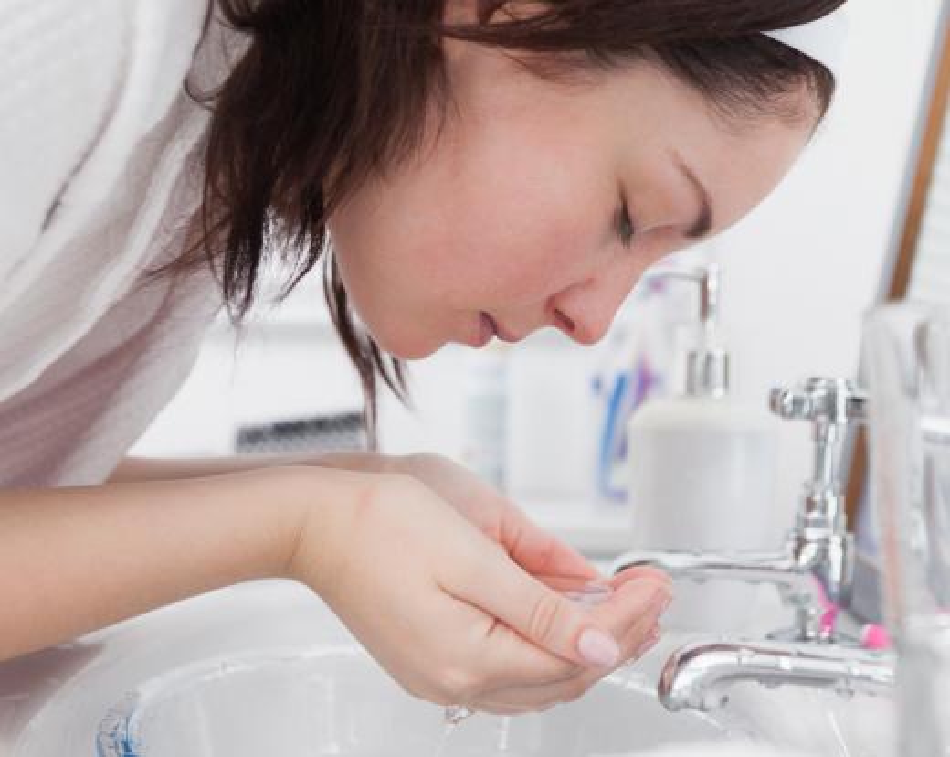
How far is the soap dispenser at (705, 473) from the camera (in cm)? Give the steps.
Edge pixels: (695, 269), (707, 632)
Actual size ≈ 25.0 cm
Size in the image = √((707 − 695)² + (632 − 269)²) = 363 px
Focal length ≈ 1230 px
Distance = focal length × actual size / size in the image = 1230 × 25.0 / 363 = 84.7 cm
